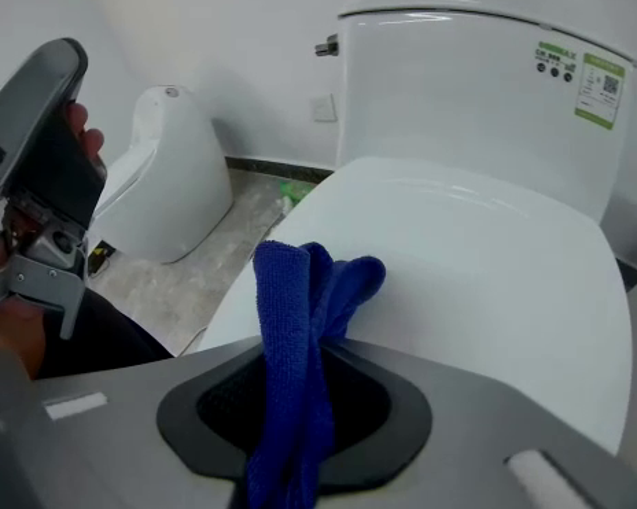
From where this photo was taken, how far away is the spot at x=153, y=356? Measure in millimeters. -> 299
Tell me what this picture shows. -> The picture shows a gripper holding a blue cloth near a closed white toilet, with another white toilet in the background.
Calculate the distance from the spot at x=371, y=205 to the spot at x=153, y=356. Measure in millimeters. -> 436
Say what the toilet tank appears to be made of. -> The toilet tank appears to be made of glossy white ceramic.
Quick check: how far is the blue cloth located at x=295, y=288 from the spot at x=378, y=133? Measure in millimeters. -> 261
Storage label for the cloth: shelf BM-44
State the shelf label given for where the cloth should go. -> The cloth should go on shelf BM-44.
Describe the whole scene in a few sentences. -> A gripper holds a folded blue cloth in front of a white toilet with its lid closed. Another white toilet stands against the wall on the left, on a greyish floor. At the left edge, a hand is near a grey and black mechanical device.
